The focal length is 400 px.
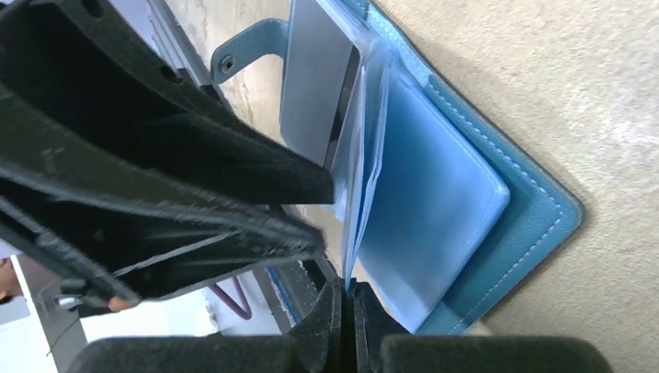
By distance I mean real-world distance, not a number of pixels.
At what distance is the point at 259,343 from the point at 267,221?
116mm

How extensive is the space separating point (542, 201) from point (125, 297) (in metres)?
0.154

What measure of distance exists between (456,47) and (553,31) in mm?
31

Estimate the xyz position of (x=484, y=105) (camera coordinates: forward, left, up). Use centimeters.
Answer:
(11.2, -4.4, 2.3)

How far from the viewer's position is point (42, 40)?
0.137 metres

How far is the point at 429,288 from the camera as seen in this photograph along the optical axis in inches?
5.56

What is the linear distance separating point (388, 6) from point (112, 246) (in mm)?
132

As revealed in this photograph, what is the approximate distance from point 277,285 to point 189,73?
0.867 ft

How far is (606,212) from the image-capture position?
8.8 cm

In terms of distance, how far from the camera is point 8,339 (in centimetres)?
208.4

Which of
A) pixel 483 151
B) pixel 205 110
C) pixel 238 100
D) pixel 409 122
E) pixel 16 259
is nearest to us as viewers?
pixel 483 151

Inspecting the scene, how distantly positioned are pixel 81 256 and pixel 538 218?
0.147 meters

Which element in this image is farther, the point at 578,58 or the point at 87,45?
the point at 87,45

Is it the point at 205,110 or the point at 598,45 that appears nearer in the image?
the point at 598,45

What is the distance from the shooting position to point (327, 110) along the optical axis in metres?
0.179

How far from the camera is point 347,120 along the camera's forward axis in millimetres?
166

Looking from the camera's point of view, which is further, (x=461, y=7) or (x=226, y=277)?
(x=226, y=277)

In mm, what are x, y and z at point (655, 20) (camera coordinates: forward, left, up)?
(72, -62, 32)

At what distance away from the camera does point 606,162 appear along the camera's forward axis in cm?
8.5

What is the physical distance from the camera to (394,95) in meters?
0.135

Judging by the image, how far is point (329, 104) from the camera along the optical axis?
0.579ft

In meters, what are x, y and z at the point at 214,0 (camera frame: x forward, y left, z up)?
(0.324, 0.090, 0.147)

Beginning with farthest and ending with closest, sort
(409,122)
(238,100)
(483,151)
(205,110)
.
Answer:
(238,100)
(205,110)
(409,122)
(483,151)
